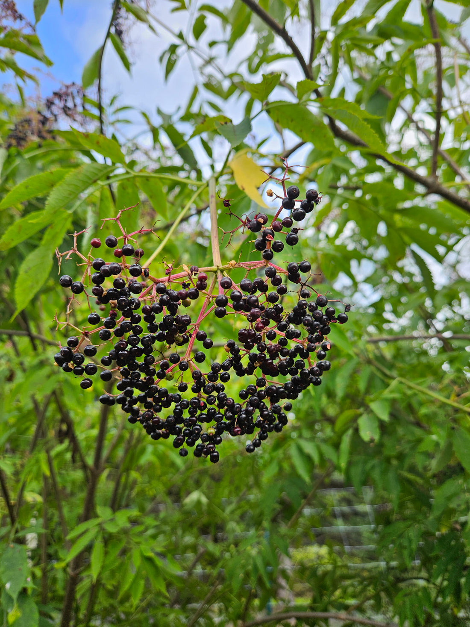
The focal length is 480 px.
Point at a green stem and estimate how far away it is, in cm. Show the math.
Pixel: (174, 225)
Opposite edges: (145, 267), (204, 183)
Size in the image = √((204 − 145)² + (267 − 183)²) = 103 px
Real size ≈ 5.4 cm
Depth = focal length × real size ÷ size in the image = 480 × 5.4 ÷ 103 = 25.2 cm
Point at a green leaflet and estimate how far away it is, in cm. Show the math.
Pixel: (302, 123)
Opposite edges: (268, 104), (336, 148)
Size in the image = √((336 − 268)² + (148 − 104)²) = 81 px
Real size ≈ 4.9 cm
Depth = focal length × real size ÷ size in the image = 480 × 4.9 ÷ 81 = 29.0 cm
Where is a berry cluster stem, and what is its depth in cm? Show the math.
Pixel: (213, 224)
Opposite edges: (211, 176), (217, 272)
Size in the image = √((217 − 211)² + (272 − 176)²) = 96 px
Real size ≈ 4.9 cm
Depth = focal length × real size ÷ size in the image = 480 × 4.9 ÷ 96 = 24.5 cm
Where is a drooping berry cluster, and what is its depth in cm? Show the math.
Pixel: (182, 341)
Opposite edges: (69, 338), (330, 343)
Size in the image = √((330 − 69)² + (343 − 338)²) = 261 px
Real size ≈ 13.3 cm
Depth = focal length × real size ÷ size in the image = 480 × 13.3 ÷ 261 = 24.5 cm
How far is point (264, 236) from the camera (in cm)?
23.0
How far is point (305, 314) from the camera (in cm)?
24.3
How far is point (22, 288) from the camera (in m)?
0.289
